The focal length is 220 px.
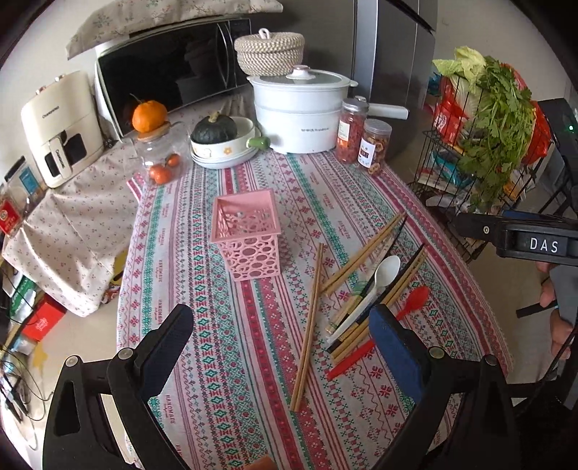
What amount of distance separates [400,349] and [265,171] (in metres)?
0.490

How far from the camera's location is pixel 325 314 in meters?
0.293

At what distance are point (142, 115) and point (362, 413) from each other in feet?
2.125

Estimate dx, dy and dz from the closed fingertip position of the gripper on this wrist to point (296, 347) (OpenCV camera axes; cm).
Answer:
(1.8, 9.9, 13.3)

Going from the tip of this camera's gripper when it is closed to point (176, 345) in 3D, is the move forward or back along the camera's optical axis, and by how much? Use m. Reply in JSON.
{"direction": "back", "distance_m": 0.043}

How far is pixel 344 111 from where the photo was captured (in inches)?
15.80

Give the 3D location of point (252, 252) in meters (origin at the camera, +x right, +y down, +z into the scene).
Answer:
(-0.035, 0.010, 0.259)

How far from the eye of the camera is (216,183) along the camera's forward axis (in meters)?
0.475

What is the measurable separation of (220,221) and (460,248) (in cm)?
59.6

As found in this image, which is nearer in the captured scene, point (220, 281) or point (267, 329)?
point (267, 329)

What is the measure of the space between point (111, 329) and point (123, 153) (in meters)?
0.566

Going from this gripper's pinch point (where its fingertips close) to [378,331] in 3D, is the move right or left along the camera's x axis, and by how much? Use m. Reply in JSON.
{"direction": "right", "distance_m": 0.048}

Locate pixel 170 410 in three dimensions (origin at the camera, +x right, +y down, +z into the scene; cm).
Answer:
(-14.3, 21.3, 19.6)

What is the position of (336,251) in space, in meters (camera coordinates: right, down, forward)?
(0.090, 0.013, 0.363)

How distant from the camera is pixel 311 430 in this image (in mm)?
192

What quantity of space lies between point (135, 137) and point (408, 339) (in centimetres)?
71.4

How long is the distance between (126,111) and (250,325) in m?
0.581

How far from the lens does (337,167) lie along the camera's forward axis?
524mm

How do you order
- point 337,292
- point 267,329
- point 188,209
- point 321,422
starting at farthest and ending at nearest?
point 188,209 > point 337,292 > point 267,329 > point 321,422

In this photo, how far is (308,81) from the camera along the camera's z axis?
16.61 inches

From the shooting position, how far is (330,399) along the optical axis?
21.7 cm

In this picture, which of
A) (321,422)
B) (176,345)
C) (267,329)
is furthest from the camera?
(267,329)

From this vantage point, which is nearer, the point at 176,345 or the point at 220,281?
the point at 176,345

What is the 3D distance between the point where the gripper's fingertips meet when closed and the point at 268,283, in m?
0.196

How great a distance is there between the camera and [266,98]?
398mm

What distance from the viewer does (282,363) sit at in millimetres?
249

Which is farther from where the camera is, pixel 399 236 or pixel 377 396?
pixel 399 236
